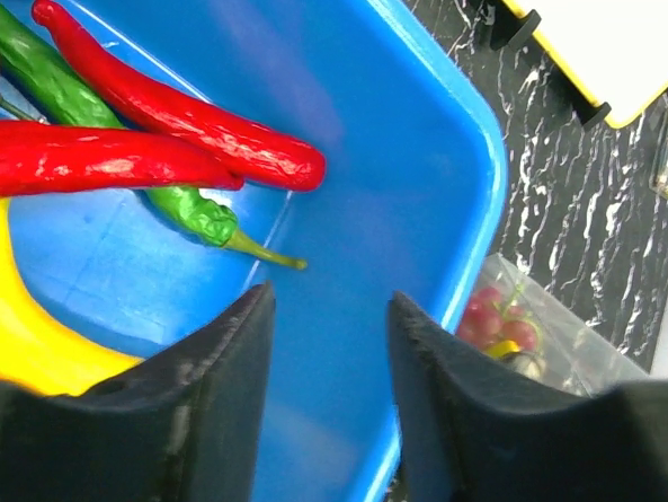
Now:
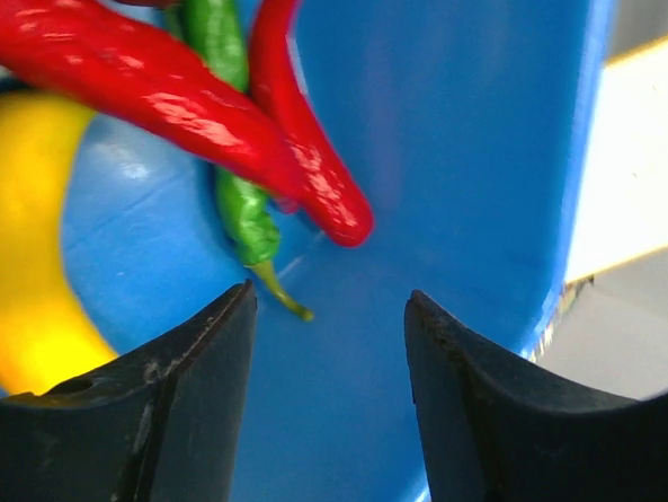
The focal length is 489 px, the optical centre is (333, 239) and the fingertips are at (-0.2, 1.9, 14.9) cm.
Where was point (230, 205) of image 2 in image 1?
[168, 209]
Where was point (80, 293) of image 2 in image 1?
[95, 325]
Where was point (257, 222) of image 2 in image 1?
[197, 211]
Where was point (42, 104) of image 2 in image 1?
out of view
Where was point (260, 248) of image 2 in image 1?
[215, 229]
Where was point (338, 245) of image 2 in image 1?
[303, 192]
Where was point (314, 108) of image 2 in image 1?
[199, 90]
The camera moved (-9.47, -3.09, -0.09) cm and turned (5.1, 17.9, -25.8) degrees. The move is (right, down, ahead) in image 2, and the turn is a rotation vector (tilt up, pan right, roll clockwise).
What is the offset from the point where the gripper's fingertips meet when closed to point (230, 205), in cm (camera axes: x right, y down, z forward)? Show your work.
In image 1: (168, 209)
Lens distortion: small
Without the rotation = (168, 209) rotated by (-5.1, -17.9, 25.8) degrees = (6, 133)
Shift in x = 6 - 230 = -224 px
Pixels from centre = 6 - 333 = -327 px
Depth = (focal length · move right - pixels from centre · move ahead) / shift = (489 · (-9.47) - (-327) · (-0.09)) / (-224) = (-4630.83 - 29.43) / (-224) = -4660.26 / (-224) = 20.8 cm
Right of the camera = (x - centre x) · depth / focal length = (230 - 333) · 20.8 / 489 = -4.4 cm
Down from the camera = (y - centre y) · depth / focal length = (205 - 239) · 20.8 / 489 = -1.4 cm
From the fingertips = (right, down, depth) - fingertips = (-4.4, -1.4, 20.8) - (-0.2, 1.9, 14.9) = (-4.2, -3.3, 5.9) cm
Would the fingertips close on that exact spot? no
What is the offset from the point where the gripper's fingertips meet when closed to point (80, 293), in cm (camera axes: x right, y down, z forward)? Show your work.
In image 1: (95, 325)
Lens distortion: small
Without the rotation = (95, 325) rotated by (-5.1, -17.9, 25.8) degrees = (-167, 214)
Shift in x = -167 - 80 = -247 px
Pixels from centre = -167 - 333 = -500 px
Depth = (focal length · move right - pixels from centre · move ahead) / shift = (489 · (-9.47) - (-500) · (-0.09)) / (-247) = (-4630.83 - 45) / (-247) = -4675.83 / (-247) = 18.9 cm
Right of the camera = (x - centre x) · depth / focal length = (80 - 333) · 18.9 / 489 = -9.8 cm
Down from the camera = (y - centre y) · depth / focal length = (293 - 239) · 18.9 / 489 = 2.1 cm
From the fingertips = (right, down, depth) - fingertips = (-9.8, 2.1, 18.9) - (-0.2, 1.9, 14.9) = (-9.6, 0.2, 4.0) cm
Would the fingertips close on that exact spot? no
